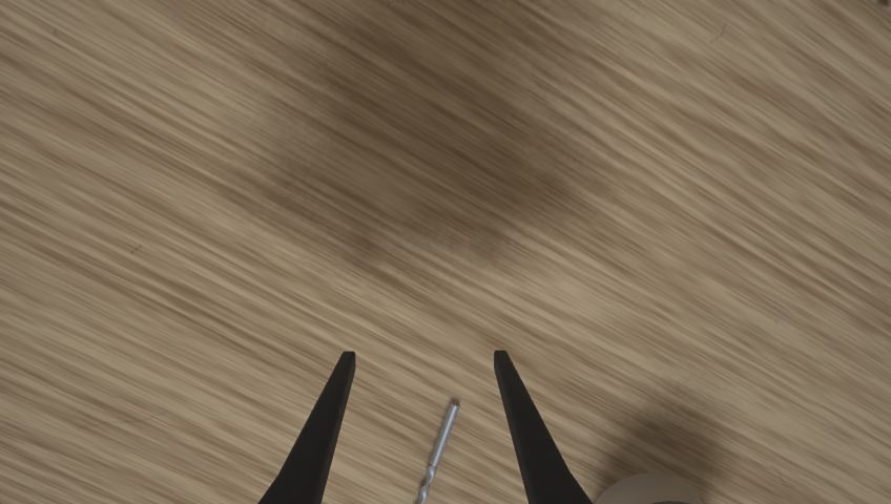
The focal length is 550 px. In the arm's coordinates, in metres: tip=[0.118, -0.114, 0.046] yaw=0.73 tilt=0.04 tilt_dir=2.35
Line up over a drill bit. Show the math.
Drill bit: pixel (438, 448)
Spot straight below the gripper: (425, 301)
Offset right in the picture ≈ 0.004 m
Offset up in the picture ≈ -0.051 m
Picture right, in the arm's axes = (cos(yaw), sin(yaw)) = (cos(0.73), sin(0.73)) = (0.745, 0.667)
Picture up, in the arm's axes = (-sin(yaw), cos(yaw)) = (-0.667, 0.745)
Move = offset right * picture right + offset up * picture up = 0.004 * (0.745, 0.667) + (-0.051) * (-0.667, 0.745) = (0.037, -0.035) m
Target = tip + move = (0.118, -0.114) + (0.037, -0.035) = (0.155, -0.149) m
Distance to move = sqrt(0.037^2 + (-0.035)^2) = 0.051 m
Already lined up (within 0.02 m)? 0.051 >= 0.02, so no
